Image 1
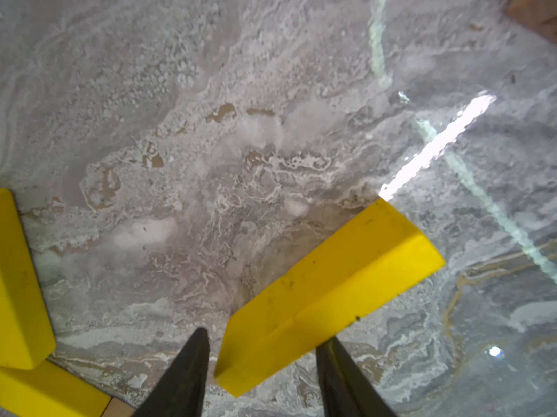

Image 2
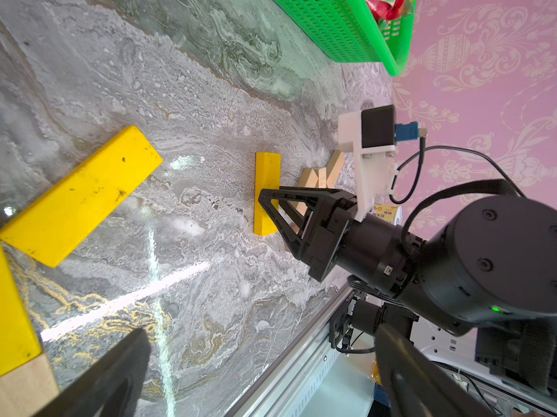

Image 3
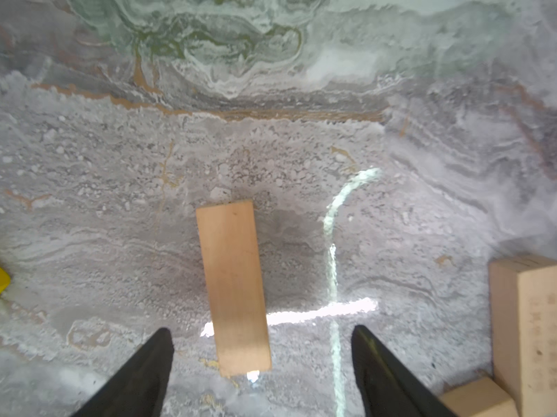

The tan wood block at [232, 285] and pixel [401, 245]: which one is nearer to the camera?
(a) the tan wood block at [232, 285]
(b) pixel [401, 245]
(a)
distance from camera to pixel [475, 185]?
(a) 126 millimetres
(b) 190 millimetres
(a)
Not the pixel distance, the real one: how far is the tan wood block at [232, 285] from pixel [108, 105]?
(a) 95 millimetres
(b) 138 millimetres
(a)
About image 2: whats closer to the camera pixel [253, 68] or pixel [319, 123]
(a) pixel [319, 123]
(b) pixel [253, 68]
(b)
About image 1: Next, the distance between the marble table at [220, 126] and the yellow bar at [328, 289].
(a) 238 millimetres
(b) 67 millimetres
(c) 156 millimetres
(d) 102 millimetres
(b)
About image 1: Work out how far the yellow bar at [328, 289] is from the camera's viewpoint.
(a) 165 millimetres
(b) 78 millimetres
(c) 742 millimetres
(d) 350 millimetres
(b)
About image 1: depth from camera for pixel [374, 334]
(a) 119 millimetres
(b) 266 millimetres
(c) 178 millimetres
(a)
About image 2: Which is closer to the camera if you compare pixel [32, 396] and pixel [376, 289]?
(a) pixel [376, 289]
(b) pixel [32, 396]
(b)
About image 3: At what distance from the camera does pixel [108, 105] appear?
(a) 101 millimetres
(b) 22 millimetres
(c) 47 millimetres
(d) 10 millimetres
(a)
